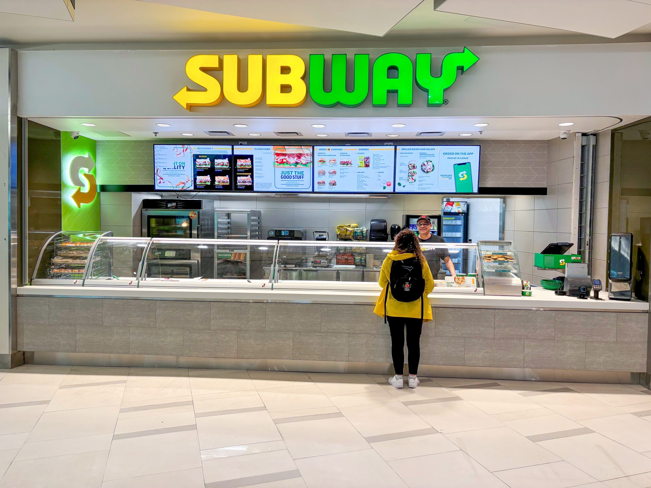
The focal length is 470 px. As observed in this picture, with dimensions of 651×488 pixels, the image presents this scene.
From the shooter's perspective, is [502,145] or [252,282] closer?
[252,282]

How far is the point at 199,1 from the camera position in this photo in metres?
3.19

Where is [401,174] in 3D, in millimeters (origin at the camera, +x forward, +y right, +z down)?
(6145, 1001, -914)

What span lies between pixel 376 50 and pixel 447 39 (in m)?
0.67

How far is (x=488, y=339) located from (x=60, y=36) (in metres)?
4.87

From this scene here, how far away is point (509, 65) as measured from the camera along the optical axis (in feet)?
13.7

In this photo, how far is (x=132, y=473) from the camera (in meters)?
2.67

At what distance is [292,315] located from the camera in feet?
14.5

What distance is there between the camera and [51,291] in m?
4.58

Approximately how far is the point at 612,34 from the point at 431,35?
4.70 feet

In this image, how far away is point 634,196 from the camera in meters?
4.46

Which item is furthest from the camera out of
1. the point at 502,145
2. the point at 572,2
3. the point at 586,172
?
the point at 502,145

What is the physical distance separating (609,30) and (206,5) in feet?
9.86

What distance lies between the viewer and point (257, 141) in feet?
21.0

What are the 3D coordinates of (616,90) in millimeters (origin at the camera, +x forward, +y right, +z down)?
(4098, 2559, -1347)

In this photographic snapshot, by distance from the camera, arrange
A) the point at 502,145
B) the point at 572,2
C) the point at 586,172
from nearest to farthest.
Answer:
1. the point at 572,2
2. the point at 586,172
3. the point at 502,145

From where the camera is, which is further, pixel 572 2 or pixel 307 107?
pixel 307 107

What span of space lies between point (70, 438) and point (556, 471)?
10.1 feet

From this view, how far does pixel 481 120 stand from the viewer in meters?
4.44

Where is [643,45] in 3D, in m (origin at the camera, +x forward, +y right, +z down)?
(4.05, 2.77, -1.73)

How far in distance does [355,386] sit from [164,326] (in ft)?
6.32

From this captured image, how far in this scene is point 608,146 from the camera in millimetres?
5023
